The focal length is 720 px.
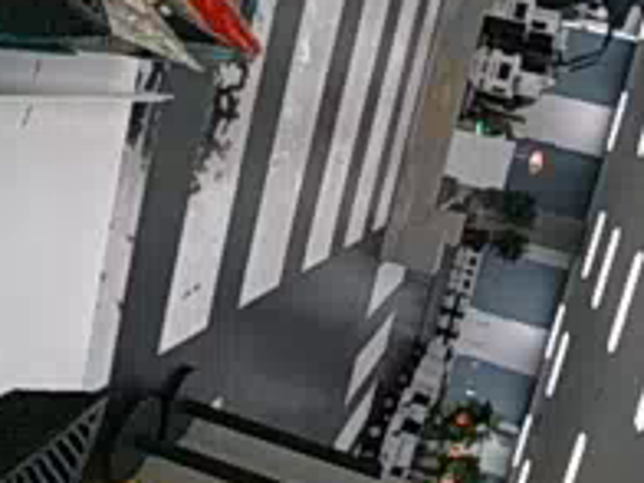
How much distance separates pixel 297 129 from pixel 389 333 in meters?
6.002

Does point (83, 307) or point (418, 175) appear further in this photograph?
point (418, 175)

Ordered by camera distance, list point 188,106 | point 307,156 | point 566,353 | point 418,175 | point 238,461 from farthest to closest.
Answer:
1. point 566,353
2. point 418,175
3. point 307,156
4. point 238,461
5. point 188,106

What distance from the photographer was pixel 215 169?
2716 millimetres

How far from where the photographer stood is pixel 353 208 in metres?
5.099

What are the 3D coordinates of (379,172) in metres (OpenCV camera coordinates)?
(0.464, -0.552, 5.654)

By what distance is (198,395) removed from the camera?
324.5 centimetres

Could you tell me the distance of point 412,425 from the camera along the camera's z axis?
1005.1 cm

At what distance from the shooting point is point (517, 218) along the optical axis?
48.583ft

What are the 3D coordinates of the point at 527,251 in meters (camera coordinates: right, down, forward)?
(4.365, 0.206, 14.943)

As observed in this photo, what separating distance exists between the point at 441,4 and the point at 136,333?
4.759 m

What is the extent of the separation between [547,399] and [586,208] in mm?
4305

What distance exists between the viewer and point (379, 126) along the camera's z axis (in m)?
5.178

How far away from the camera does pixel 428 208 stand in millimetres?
7744

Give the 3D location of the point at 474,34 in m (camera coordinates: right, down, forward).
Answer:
(1.668, -2.259, 7.604)

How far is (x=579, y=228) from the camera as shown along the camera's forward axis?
47.696 ft

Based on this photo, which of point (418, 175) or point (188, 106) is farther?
point (418, 175)

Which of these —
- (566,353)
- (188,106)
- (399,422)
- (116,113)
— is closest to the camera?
(116,113)

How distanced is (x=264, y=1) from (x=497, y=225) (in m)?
12.861

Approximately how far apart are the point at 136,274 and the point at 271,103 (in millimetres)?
1056

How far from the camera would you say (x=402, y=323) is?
10184 mm

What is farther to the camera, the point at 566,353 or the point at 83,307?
the point at 566,353

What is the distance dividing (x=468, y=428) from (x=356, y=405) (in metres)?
3.282
